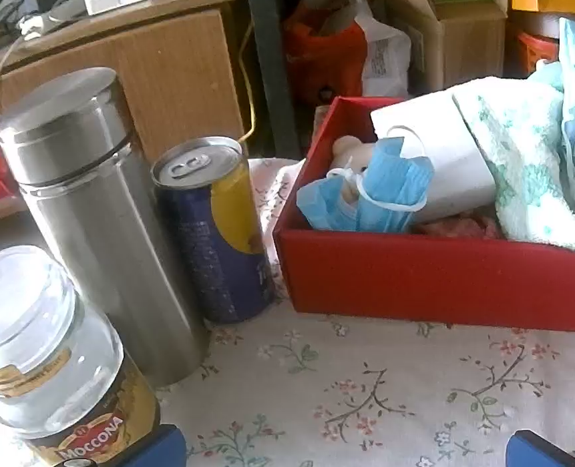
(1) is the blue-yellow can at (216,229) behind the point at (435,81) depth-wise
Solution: no
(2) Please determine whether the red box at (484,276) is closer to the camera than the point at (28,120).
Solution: no
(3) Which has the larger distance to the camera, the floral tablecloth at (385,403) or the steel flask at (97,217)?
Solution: floral tablecloth
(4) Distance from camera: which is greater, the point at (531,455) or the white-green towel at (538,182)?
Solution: white-green towel at (538,182)
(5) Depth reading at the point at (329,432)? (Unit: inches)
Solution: 9.9
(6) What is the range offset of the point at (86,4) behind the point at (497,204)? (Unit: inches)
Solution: 16.4
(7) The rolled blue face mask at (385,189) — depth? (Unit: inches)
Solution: 9.9
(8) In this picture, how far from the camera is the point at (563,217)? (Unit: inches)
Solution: 8.7
